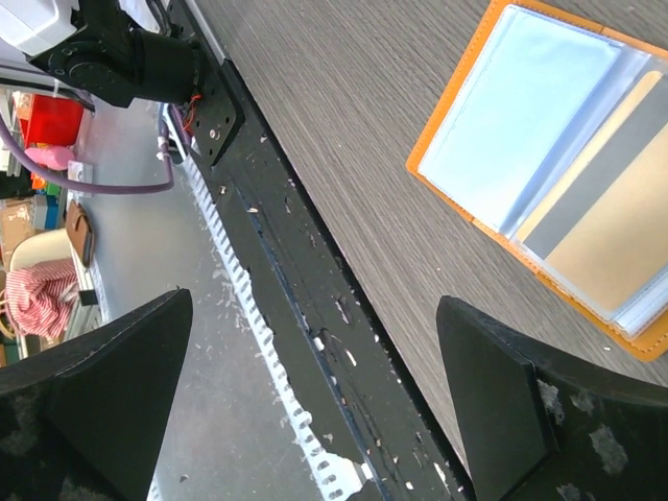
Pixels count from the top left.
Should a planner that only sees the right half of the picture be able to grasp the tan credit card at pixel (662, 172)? yes
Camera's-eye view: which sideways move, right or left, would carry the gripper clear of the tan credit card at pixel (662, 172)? left
